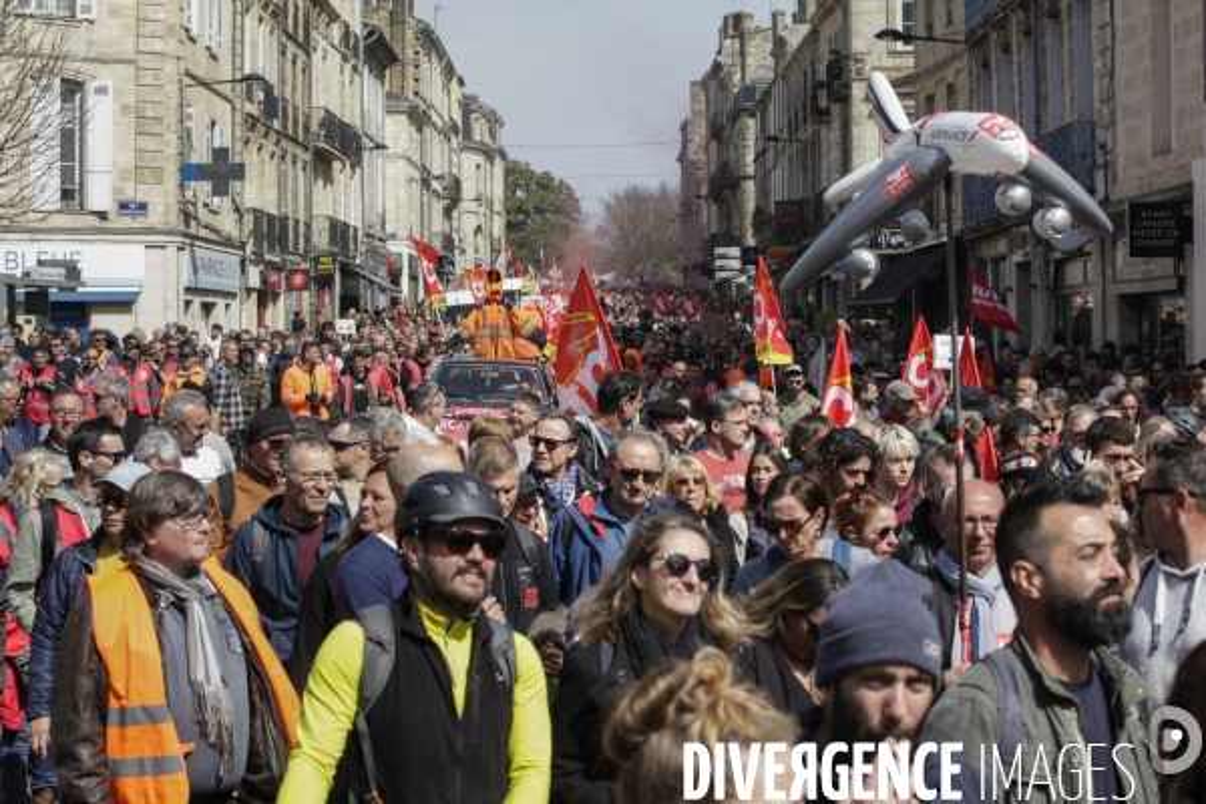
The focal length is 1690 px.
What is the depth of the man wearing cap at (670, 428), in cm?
995.3
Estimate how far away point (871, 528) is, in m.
6.65
